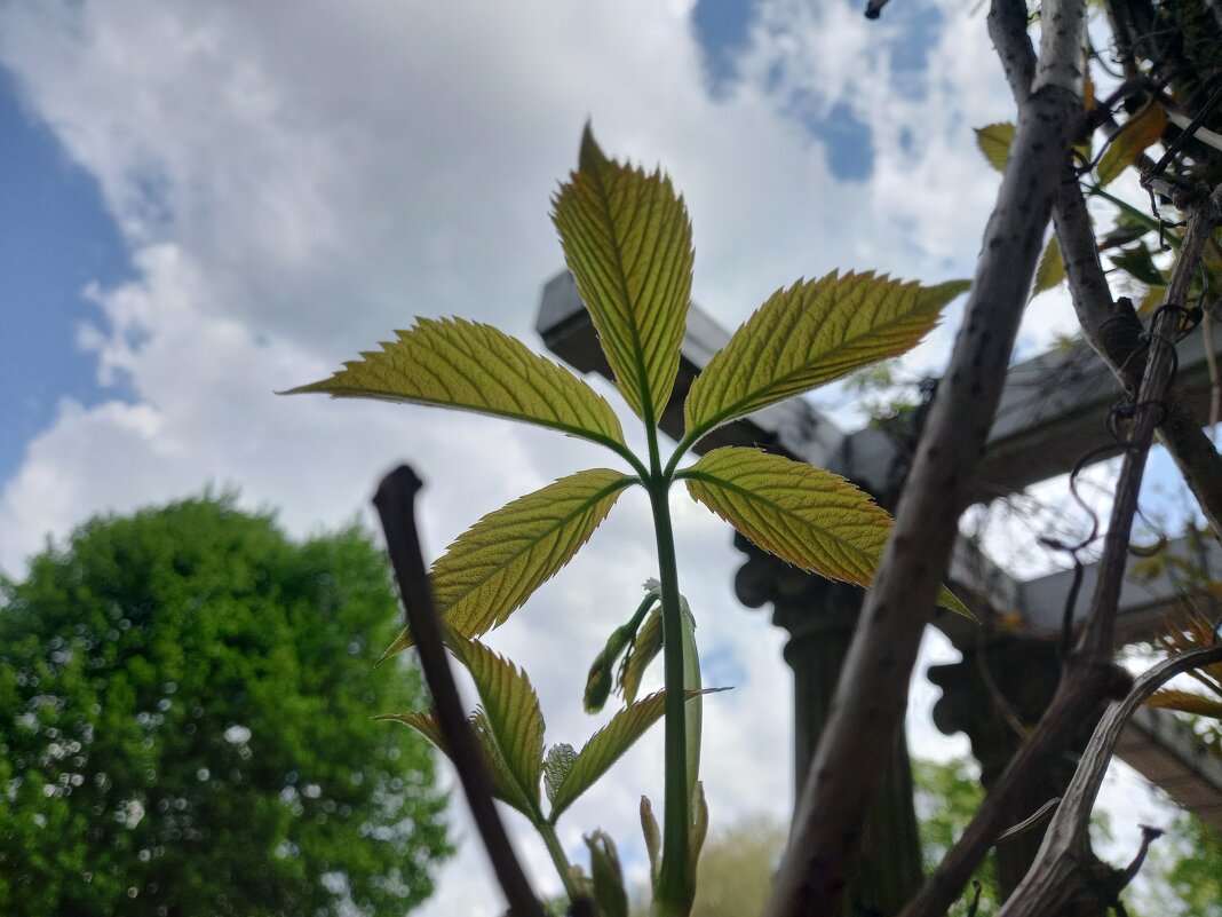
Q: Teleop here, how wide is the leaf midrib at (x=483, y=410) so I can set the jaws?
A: About 0.1 cm.
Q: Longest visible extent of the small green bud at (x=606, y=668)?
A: About 2.1 cm.
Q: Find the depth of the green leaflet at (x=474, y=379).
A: About 23.6 cm.
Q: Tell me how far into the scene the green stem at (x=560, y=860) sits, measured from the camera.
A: About 22.0 cm.
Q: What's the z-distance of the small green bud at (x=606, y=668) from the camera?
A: About 25.4 cm.
